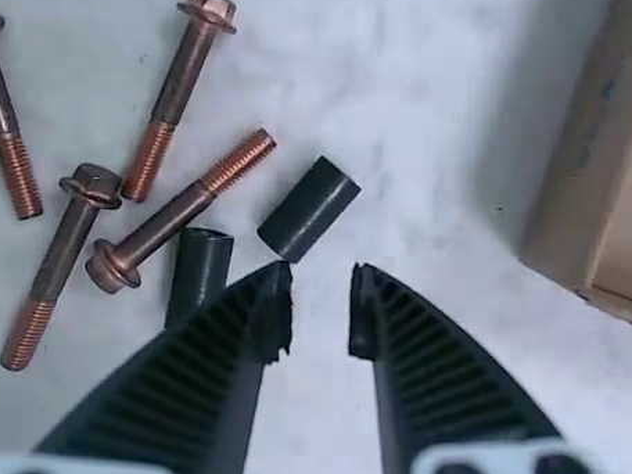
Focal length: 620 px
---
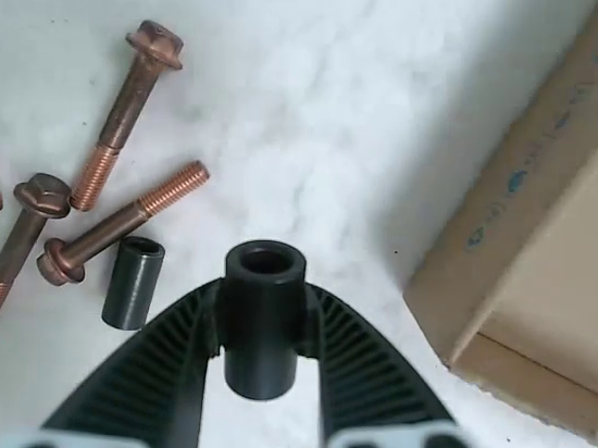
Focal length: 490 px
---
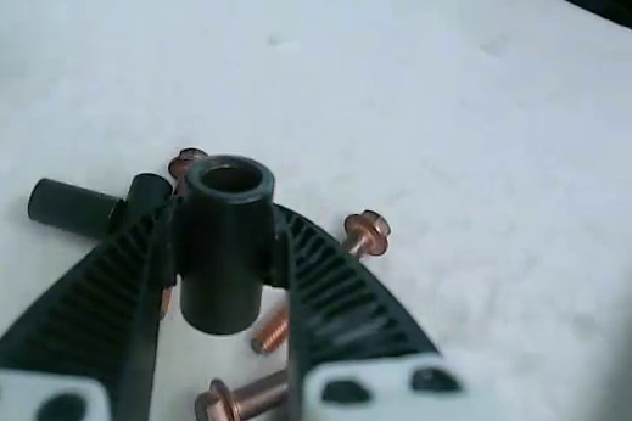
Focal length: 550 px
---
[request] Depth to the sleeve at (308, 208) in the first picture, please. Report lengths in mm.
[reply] 207
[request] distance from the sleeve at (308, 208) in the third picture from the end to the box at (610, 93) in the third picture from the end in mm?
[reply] 105
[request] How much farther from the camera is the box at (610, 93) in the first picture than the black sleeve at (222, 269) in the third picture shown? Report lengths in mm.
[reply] 78
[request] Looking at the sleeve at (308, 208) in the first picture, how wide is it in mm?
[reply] 18
